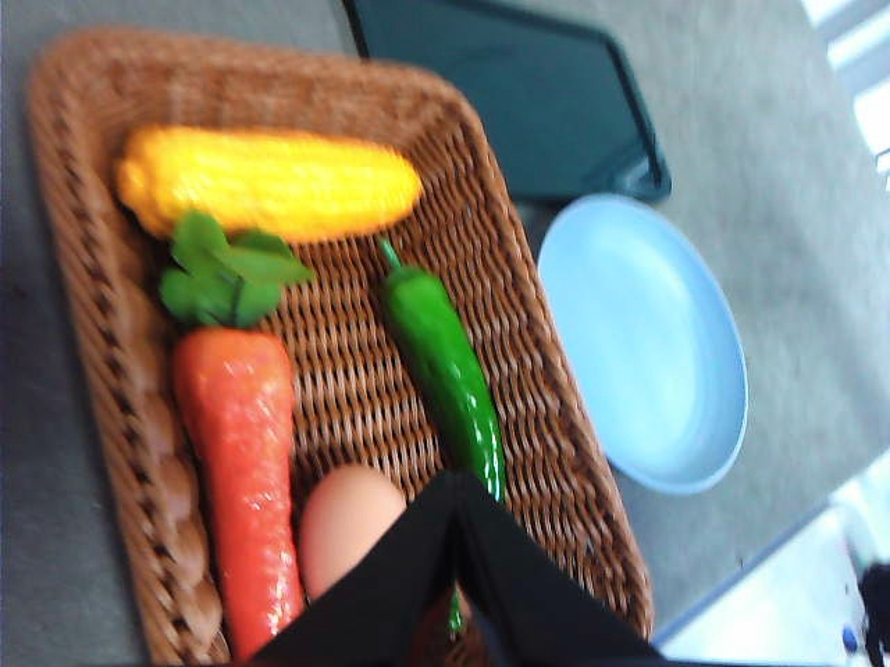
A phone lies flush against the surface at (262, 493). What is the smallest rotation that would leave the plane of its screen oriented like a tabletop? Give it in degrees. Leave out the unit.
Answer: 7
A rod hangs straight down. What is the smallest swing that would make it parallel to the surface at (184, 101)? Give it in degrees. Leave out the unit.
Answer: 17
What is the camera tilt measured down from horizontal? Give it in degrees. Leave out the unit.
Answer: 51
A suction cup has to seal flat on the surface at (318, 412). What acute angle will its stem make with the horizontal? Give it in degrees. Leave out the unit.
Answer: 88
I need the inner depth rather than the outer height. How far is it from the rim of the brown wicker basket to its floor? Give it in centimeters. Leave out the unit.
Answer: 5.3
